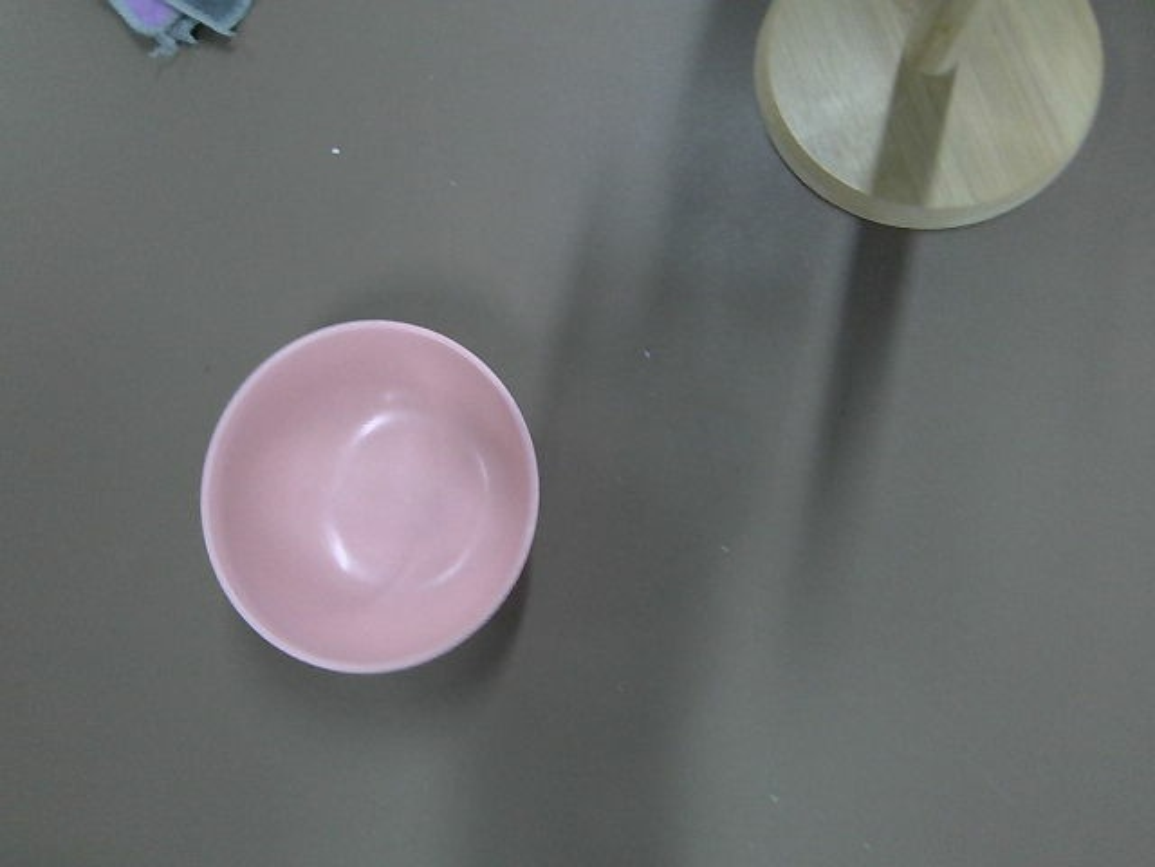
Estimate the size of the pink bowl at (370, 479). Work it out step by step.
True size ≈ 13.6 cm
Edge pixels: (369, 322), (369, 671)
Size in the image = 671 − 322 = 349 px
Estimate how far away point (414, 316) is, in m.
0.39
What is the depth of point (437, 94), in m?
0.40
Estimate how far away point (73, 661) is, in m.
0.38
